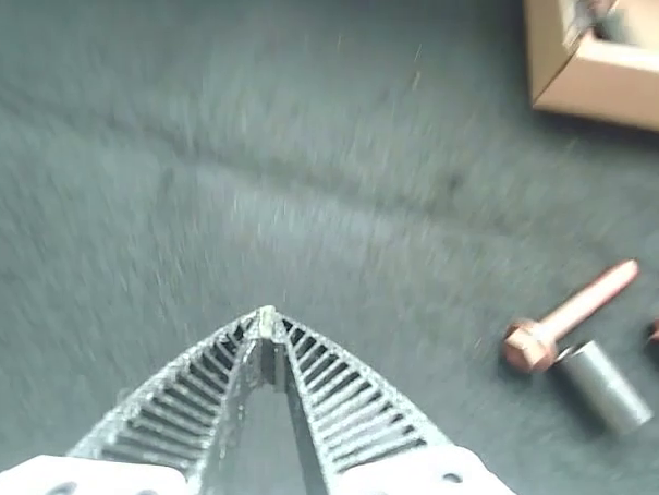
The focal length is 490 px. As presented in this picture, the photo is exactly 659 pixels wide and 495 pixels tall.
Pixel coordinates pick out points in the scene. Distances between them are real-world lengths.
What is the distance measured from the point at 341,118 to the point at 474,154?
0.200 ft

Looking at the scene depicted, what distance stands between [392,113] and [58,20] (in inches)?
5.97

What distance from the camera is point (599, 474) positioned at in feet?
0.595

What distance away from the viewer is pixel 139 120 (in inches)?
7.93

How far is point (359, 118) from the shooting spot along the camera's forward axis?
218 millimetres

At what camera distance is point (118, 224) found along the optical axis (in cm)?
18.4

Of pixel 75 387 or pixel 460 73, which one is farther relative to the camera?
pixel 460 73

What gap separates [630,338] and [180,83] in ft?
0.703

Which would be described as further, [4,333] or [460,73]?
[460,73]

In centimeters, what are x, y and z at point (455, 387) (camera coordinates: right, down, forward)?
(4.6, 5.1, 18.2)

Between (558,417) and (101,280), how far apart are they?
17.3 cm

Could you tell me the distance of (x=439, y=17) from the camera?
24.8 centimetres

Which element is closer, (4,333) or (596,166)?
(4,333)

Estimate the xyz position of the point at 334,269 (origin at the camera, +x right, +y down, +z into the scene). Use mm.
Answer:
(2, 9, 189)

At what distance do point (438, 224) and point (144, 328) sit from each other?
120 mm

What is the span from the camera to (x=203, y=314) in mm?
175

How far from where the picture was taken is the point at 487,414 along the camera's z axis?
18.0 cm

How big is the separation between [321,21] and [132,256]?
5.53 inches

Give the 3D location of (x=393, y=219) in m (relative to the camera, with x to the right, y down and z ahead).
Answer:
(0.026, -0.011, 0.201)

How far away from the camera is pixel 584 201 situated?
223 mm

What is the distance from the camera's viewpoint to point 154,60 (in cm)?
21.3
